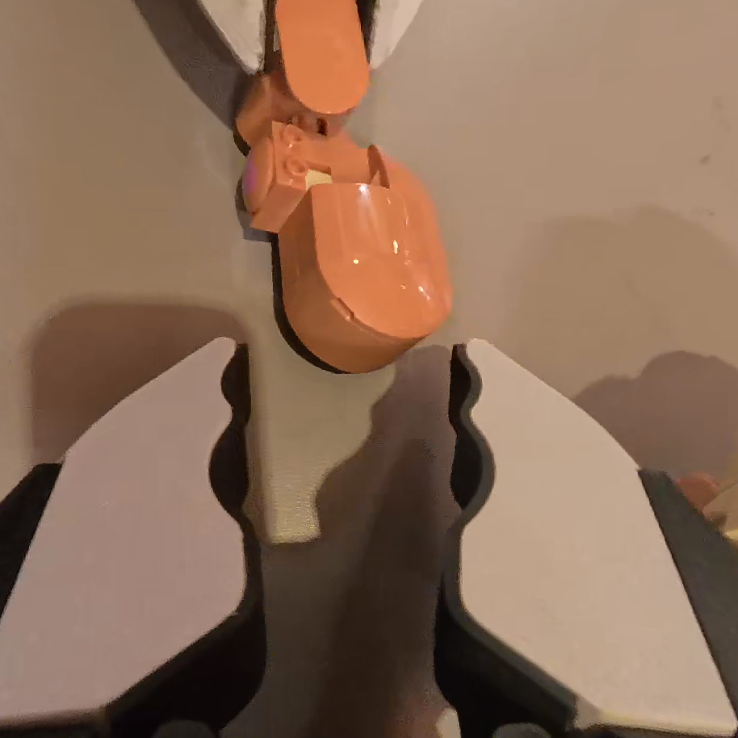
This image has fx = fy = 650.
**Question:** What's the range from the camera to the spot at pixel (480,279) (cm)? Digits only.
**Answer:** 16.7

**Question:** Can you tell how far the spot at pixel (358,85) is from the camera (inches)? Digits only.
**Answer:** 5.0

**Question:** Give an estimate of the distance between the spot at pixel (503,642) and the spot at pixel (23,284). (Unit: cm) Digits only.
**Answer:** 12.7

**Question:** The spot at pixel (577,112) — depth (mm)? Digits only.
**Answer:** 184

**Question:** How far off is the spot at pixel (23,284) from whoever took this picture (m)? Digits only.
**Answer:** 0.143

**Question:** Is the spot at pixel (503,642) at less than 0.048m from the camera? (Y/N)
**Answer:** N

